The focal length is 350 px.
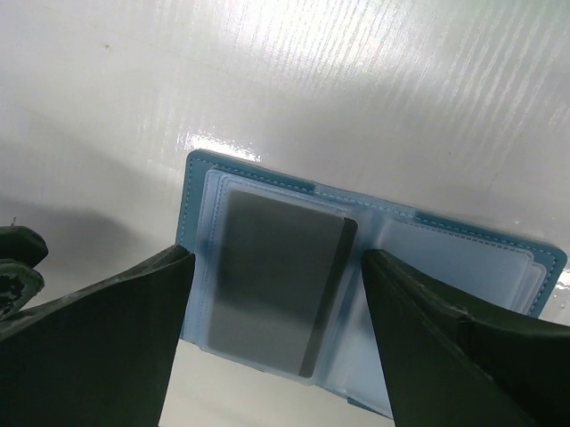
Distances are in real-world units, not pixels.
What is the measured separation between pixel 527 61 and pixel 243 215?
12.2 cm

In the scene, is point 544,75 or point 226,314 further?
point 226,314

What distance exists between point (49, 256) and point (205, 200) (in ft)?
0.345

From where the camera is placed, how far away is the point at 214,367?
7.64 inches

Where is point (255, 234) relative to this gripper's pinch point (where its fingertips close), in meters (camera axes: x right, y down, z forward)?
(-0.010, -0.008, 0.011)

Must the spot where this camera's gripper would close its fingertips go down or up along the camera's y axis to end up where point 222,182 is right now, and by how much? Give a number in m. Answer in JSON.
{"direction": "up", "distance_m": 0.031}

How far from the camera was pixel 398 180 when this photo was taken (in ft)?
0.462

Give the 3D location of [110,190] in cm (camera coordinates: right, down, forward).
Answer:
(-8.5, -1.0, 17.2)

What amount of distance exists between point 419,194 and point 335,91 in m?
0.053

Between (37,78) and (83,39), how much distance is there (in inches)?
1.26

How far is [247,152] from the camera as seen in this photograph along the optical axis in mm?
151

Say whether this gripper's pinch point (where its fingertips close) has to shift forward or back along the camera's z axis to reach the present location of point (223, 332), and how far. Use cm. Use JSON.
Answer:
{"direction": "forward", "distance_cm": 3.3}

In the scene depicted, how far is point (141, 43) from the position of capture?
14.6 centimetres

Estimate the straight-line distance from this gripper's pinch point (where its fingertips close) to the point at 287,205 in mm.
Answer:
22

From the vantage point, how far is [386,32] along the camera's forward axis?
4.94 inches

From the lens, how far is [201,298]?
0.586ft

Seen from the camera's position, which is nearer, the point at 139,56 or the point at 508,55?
the point at 508,55

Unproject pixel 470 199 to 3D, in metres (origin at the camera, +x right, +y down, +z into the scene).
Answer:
(0.074, -0.004, 0.137)

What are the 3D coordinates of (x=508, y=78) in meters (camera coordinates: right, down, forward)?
(0.080, -0.047, 0.122)

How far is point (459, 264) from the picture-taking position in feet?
0.477

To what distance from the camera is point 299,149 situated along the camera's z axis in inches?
5.72

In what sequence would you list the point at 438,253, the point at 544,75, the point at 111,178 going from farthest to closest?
the point at 111,178 > the point at 438,253 > the point at 544,75

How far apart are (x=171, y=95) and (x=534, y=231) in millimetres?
158

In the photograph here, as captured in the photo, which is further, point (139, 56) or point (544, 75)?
point (139, 56)

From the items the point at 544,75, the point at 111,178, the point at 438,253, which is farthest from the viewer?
the point at 111,178

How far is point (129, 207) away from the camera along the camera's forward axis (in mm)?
172

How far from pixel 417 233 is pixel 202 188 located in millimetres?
96
